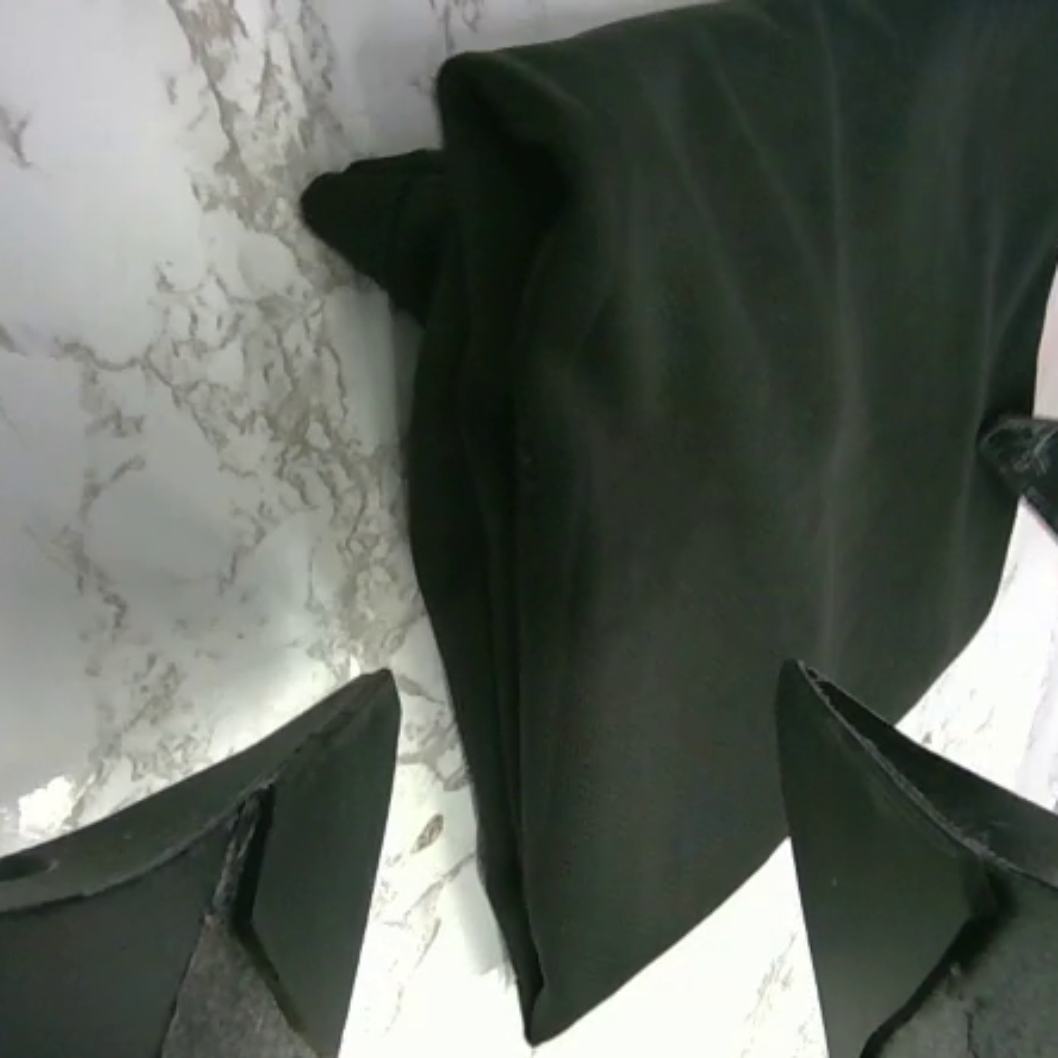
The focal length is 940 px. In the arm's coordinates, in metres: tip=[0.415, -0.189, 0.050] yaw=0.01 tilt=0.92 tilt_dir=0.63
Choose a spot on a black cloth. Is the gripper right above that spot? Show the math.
Black cloth: pixel (725, 256)
Going straight down, the gripper lands at: (448, 628)
Offset right in the image ≈ 0.063 m
Offset up in the image ≈ 0.061 m
Image right, in the arm's axes = (cos(yaw), sin(yaw)) = (cos(0.01), sin(0.01)) = (1.000, 0.010)
Image up, in the arm's axes = (-sin(yaw), cos(yaw)) = (-0.010, 1.000)
Move = offset right * image right + offset up * image up = 0.063 * (1.000, 0.010) + 0.061 * (-0.010, 1.000) = (0.062, 0.062) m
Goal = tip + move = (0.415, -0.189) + (0.062, 0.062) = (0.477, -0.127) m
Distance to move = sqrt(0.062^2 + 0.062^2) = 0.088 m
Lined up (within 0.02 m)? 0.088 >= 0.02, so no
